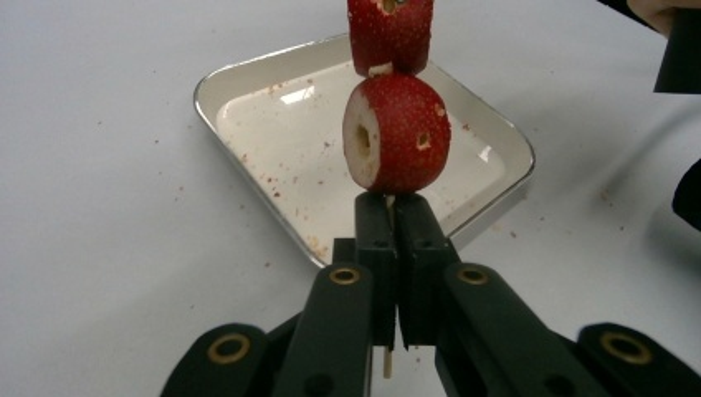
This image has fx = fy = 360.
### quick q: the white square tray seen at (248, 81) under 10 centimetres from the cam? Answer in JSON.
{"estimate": false}

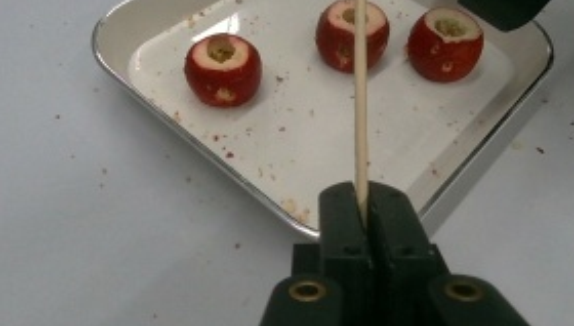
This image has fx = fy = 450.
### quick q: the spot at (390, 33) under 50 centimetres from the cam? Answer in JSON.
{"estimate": true}

